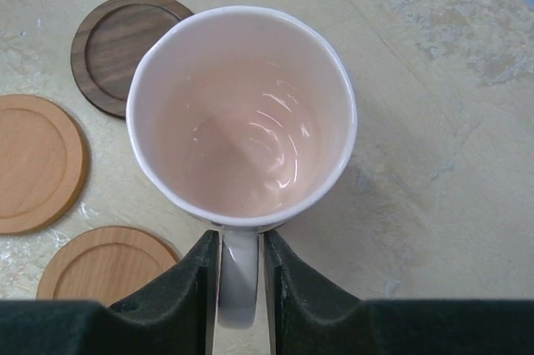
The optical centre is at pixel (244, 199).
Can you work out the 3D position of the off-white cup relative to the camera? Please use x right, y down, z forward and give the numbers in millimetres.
[-11, -67, 148]
